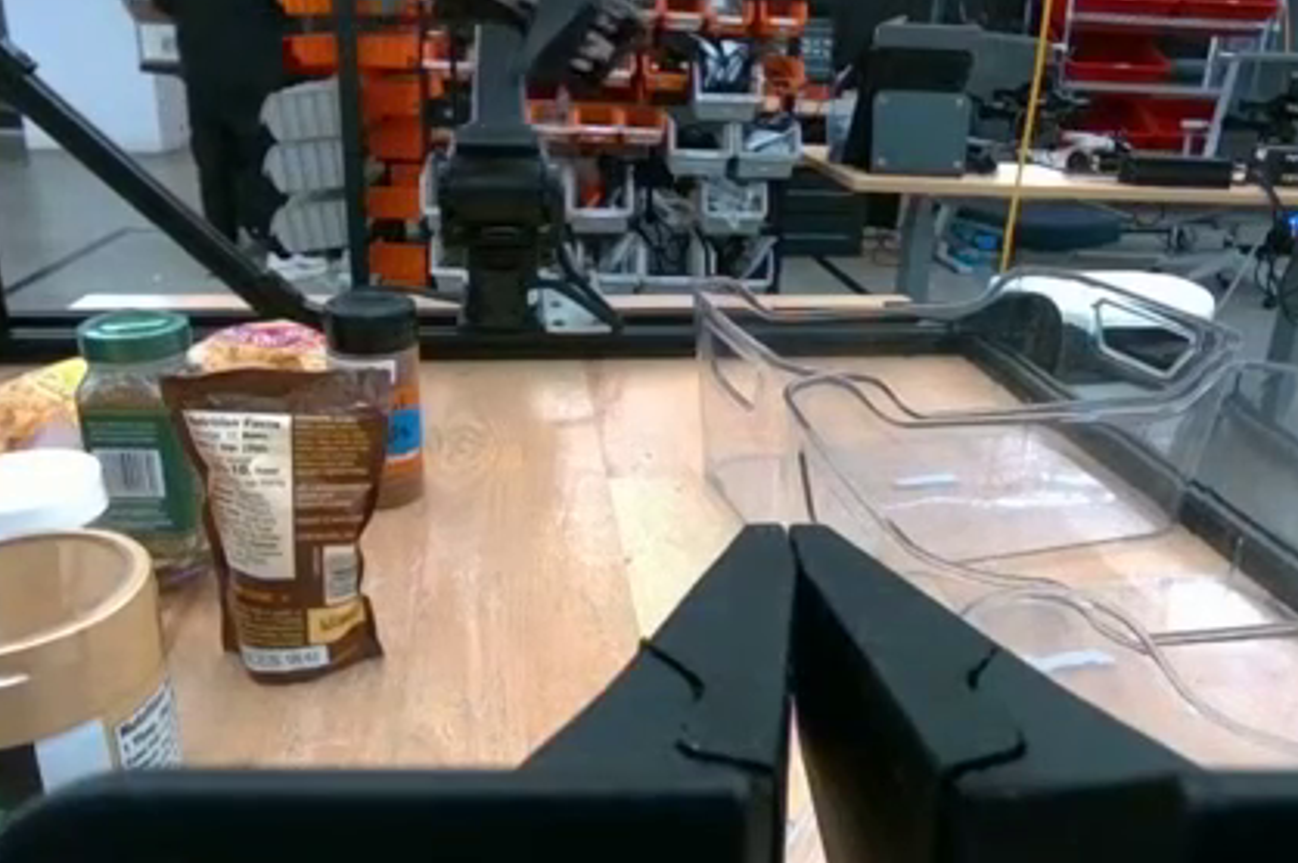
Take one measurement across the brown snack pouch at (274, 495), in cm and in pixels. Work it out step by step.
Actual size: about 11.9 cm
Edges: (274, 370), (274, 681)
Size in pixels = 681 - 370 = 311 px
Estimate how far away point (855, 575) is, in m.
0.089
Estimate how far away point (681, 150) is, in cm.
227.8
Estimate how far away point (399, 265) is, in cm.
269.1
